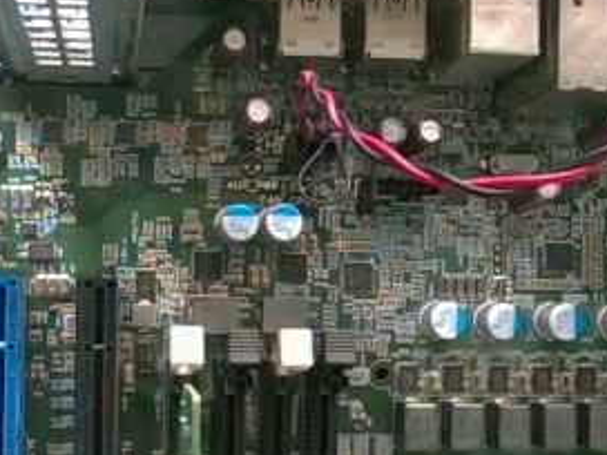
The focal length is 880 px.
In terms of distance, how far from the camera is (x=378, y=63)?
0.19 metres

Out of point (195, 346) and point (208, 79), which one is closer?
point (195, 346)

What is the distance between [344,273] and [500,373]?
0.137ft

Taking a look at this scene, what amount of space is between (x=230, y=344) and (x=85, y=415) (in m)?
0.04

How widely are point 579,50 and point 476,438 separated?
3.28 inches

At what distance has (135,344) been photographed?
0.19 m

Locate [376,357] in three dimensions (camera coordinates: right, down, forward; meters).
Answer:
(0.016, 0.029, 0.200)

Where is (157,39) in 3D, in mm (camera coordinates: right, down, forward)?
(-32, -41, 194)

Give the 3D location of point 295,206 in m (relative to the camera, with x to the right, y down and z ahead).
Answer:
(-0.002, -0.005, 0.198)

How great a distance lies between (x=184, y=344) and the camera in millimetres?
173

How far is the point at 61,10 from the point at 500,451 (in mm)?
135

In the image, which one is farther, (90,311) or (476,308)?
(476,308)

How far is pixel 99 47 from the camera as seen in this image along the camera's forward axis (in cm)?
16.6

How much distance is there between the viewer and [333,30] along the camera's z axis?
187mm

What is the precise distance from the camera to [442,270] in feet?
0.67

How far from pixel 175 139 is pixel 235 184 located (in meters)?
0.02

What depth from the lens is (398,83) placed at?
0.20 meters

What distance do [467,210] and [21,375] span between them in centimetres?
10.5

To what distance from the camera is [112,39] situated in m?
0.16

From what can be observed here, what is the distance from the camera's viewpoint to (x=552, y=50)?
18.5 cm
